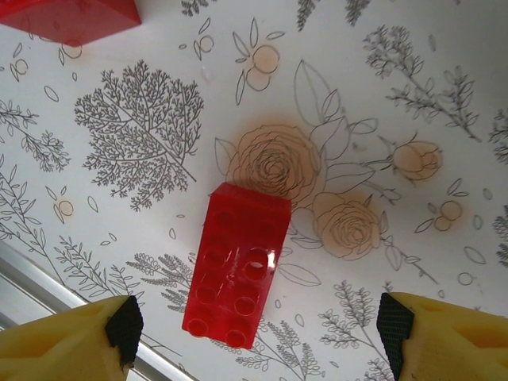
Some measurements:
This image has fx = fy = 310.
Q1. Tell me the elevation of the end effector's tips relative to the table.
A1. 4.8cm

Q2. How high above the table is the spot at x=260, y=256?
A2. 2.1cm

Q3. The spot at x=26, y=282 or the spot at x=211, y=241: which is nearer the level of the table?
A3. the spot at x=26, y=282

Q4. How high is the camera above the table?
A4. 13.0cm

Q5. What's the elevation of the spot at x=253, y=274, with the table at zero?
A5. 2.1cm

